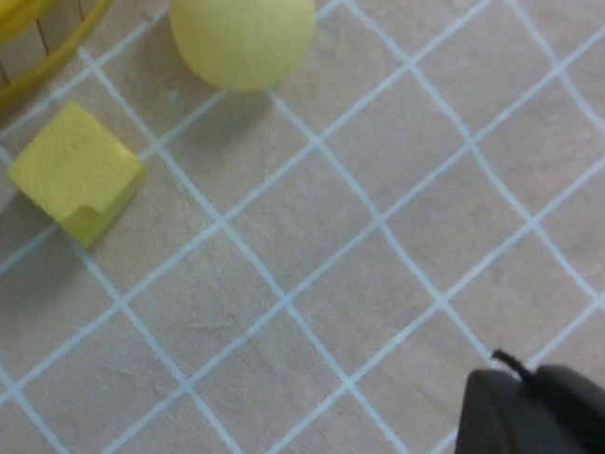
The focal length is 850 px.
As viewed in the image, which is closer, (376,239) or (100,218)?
(100,218)

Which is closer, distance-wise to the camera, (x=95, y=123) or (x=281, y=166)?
(x=95, y=123)

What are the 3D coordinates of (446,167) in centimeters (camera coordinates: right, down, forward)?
(5.8, -2.4, 35.6)

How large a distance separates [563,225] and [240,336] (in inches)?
5.52

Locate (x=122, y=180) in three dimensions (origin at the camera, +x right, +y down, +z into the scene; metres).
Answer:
(-0.062, -0.016, 0.287)

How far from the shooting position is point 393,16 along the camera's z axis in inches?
14.35

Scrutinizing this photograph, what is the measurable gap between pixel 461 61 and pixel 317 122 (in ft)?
0.224

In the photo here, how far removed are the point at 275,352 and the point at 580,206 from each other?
5.51 inches

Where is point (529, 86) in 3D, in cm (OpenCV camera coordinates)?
(9.4, -5.9, 37.2)

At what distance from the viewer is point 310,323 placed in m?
0.330

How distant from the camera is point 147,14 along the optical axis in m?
0.341

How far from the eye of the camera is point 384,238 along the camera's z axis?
0.344m

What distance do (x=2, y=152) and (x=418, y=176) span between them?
0.545 feet

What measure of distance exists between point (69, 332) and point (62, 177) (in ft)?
0.205

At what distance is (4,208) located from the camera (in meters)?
0.313

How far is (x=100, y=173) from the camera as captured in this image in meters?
0.286

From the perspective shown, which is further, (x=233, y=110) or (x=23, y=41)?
(x=233, y=110)

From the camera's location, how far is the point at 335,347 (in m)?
0.330

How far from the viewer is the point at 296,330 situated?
0.328 m

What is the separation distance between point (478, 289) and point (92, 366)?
15.4 cm

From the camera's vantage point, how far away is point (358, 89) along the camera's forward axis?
354mm
